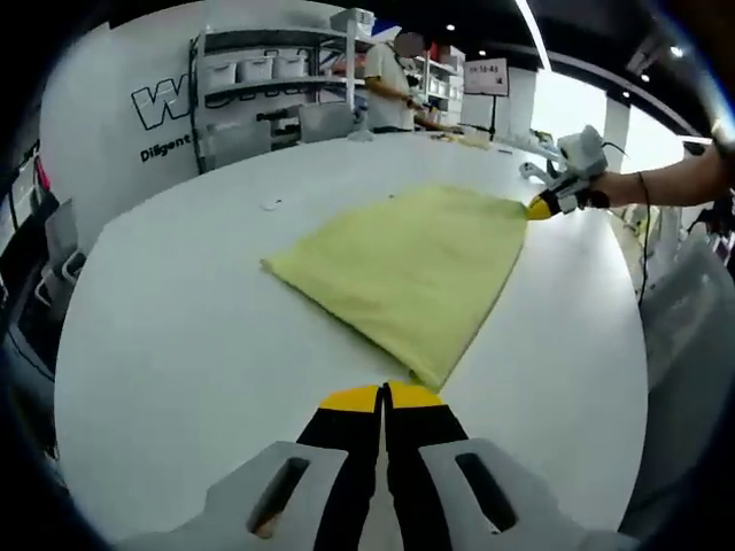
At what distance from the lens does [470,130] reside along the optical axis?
1681 mm

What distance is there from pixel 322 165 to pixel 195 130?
2.163m

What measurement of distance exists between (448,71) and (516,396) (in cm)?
488.9

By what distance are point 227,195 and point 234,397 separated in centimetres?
46.0

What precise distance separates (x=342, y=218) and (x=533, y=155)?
166.6 cm

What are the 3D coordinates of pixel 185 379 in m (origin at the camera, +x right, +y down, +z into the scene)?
(-0.148, 0.082, 0.136)

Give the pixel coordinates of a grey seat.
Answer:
[689, 320]

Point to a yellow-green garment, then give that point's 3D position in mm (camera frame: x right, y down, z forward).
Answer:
[407,257], at (35, -18, 253)

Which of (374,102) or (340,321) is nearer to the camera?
(340,321)

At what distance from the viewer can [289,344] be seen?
0.566 feet

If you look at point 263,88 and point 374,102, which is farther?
point 263,88

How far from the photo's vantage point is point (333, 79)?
179.6cm

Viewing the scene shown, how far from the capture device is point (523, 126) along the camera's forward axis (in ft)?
12.142

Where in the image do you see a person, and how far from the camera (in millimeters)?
(396, 70), 1133 millimeters

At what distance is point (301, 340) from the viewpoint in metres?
0.177

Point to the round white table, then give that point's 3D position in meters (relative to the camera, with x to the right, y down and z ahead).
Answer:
(172, 346), at (-0.181, 0.064, 0.157)

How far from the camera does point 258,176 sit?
54.8cm

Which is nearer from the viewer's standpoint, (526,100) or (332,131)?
(332,131)

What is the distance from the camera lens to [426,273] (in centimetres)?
23.2

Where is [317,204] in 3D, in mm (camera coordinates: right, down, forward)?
(-90, -113, 375)

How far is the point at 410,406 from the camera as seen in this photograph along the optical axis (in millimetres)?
86
